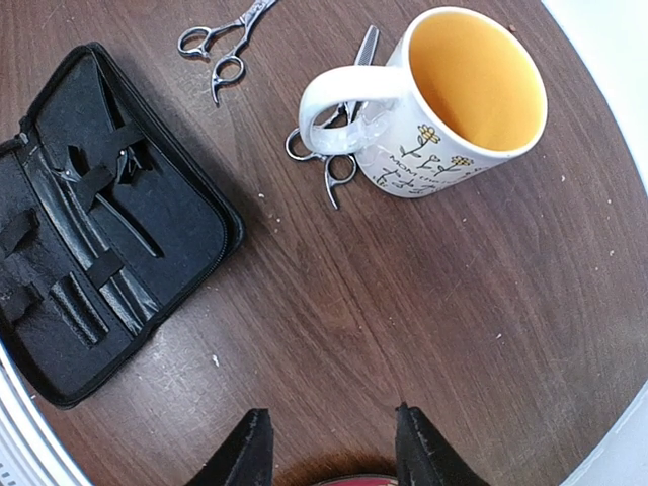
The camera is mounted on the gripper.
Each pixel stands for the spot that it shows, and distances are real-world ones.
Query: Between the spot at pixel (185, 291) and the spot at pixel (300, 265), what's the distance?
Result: 8 centimeters
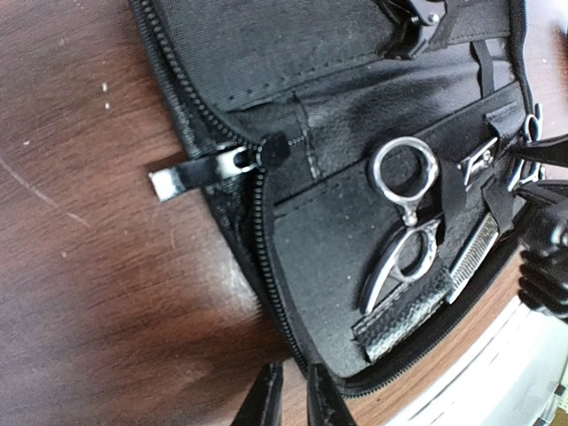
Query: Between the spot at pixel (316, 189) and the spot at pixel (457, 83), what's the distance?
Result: 9 centimeters
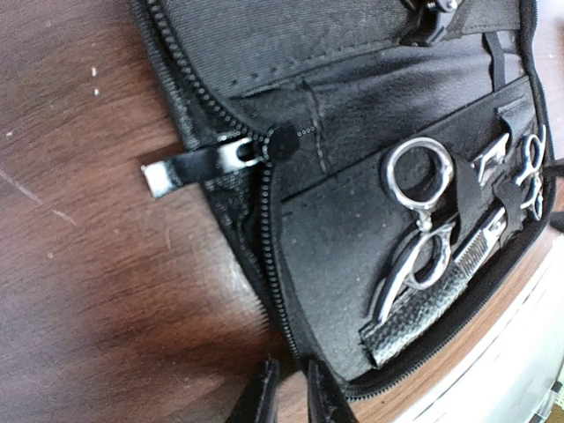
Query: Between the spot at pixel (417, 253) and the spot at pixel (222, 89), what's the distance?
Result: 9 centimeters
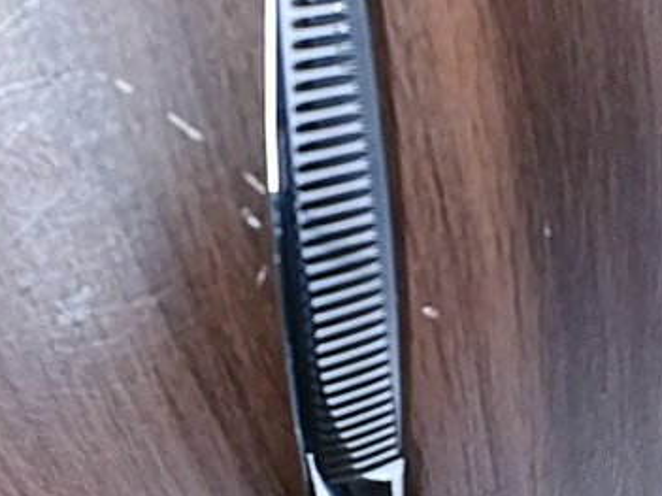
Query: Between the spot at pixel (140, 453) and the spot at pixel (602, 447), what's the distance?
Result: 7 centimeters
